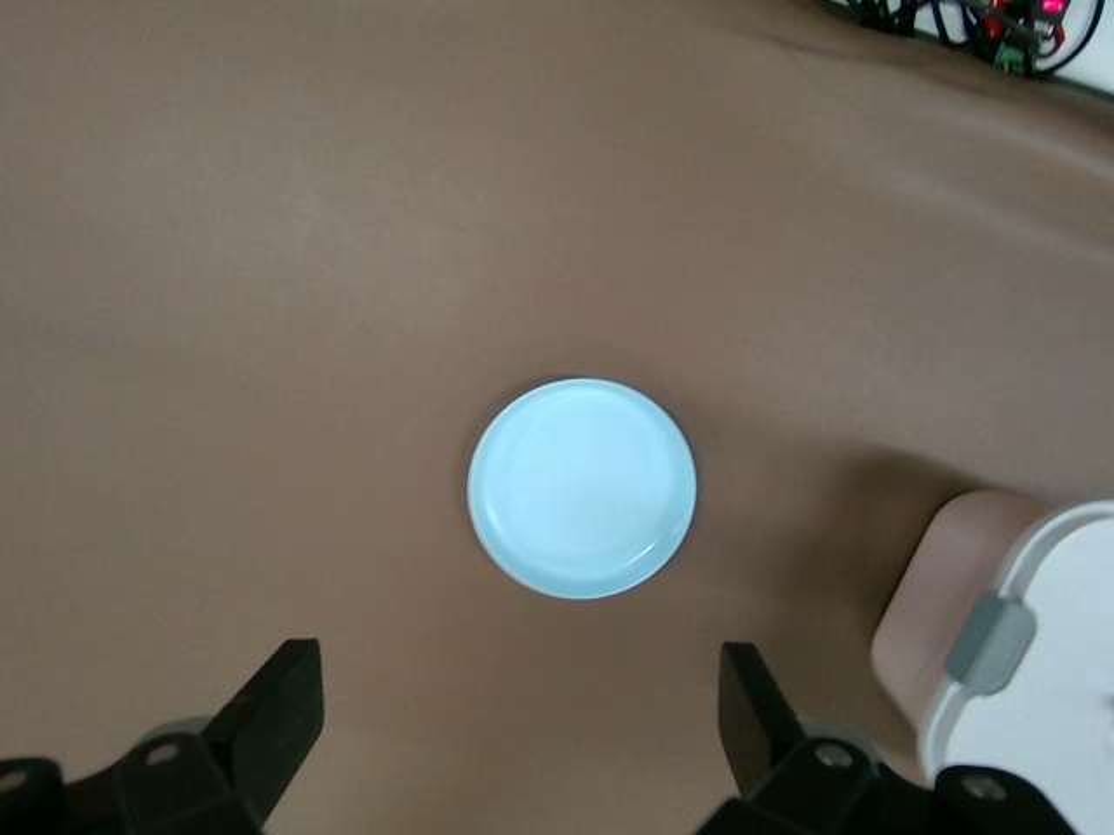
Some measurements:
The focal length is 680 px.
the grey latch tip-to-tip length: 66 millimetres
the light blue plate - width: 188 millimetres
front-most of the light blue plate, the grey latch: the grey latch
